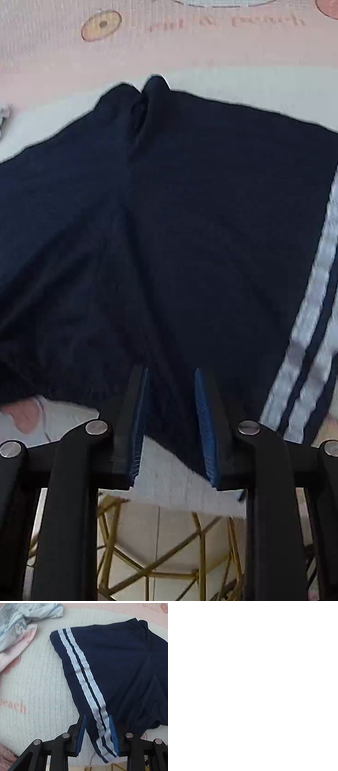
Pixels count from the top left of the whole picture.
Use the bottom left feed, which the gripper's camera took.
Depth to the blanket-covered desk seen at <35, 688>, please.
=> Approx. 21.1 cm.
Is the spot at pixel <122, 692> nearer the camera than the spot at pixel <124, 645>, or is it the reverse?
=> The spot at pixel <122, 692>.
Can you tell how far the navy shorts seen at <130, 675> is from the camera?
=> Approx. 22.5 cm.
